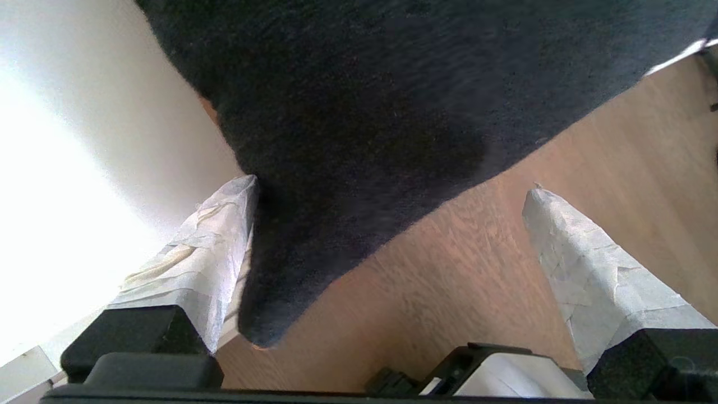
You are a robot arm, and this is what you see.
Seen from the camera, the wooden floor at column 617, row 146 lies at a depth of 1201 millimetres.
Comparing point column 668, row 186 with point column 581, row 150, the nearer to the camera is point column 581, row 150.
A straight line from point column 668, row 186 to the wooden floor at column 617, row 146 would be 320 millimetres long.
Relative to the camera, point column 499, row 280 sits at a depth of 844 millimetres.
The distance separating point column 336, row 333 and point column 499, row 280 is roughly 406 millimetres.
